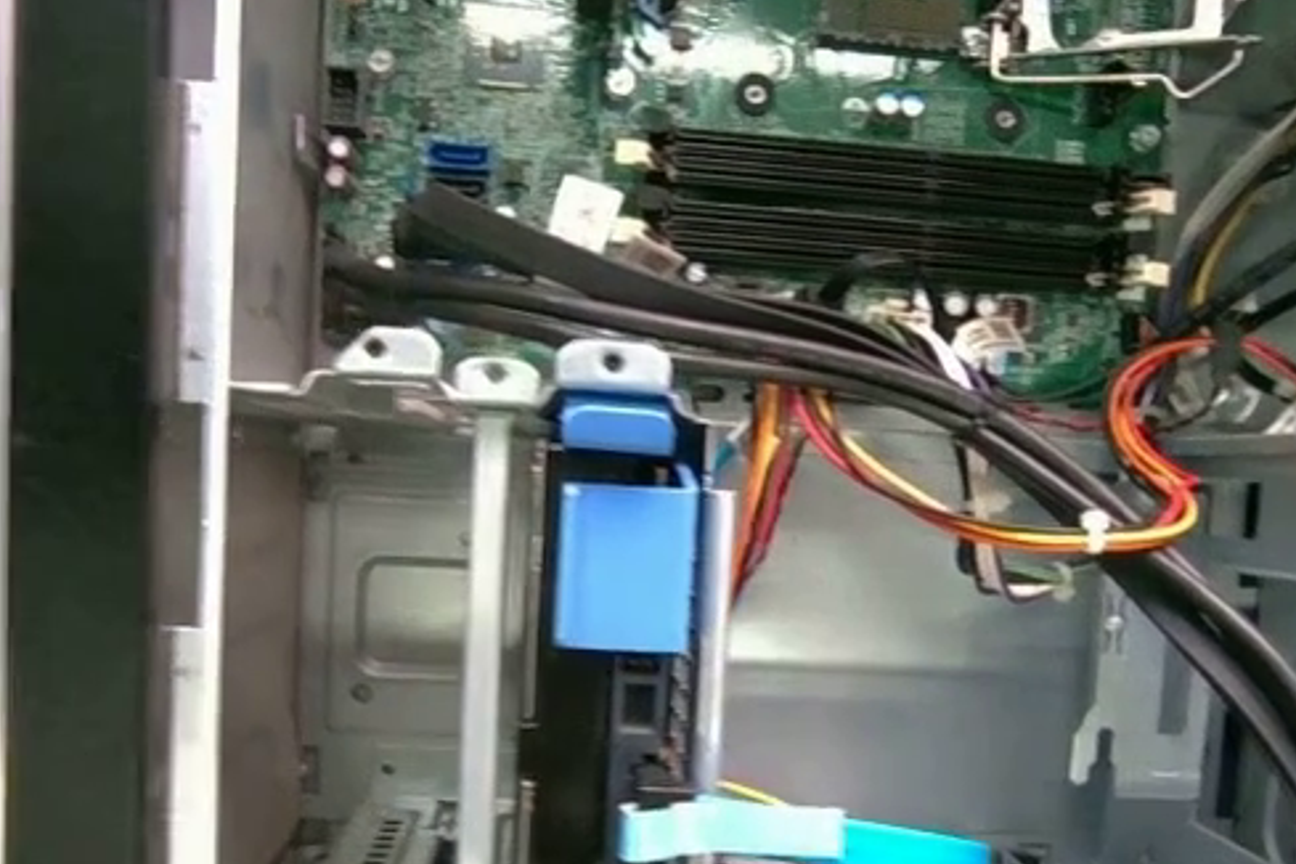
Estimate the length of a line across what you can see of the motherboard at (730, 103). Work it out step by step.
Real size ≈ 24.2 cm
Edge pixels: (325, 34), (1153, 175)
Size in the image = √((1153 - 325)² + (175 - 34)²) = 840 px
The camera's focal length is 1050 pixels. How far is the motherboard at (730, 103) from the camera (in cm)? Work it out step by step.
Depth = focal length · real size / size in the image = 1050 · 24.2 / 840 = 30.2 cm
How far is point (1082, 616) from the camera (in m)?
0.340
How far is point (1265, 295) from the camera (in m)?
0.328
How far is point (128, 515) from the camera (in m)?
0.141
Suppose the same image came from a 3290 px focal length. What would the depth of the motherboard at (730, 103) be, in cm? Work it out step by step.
Depth = focal length · real size / size in the image = 3290 · 24.2 / 840 = 94.8 cm
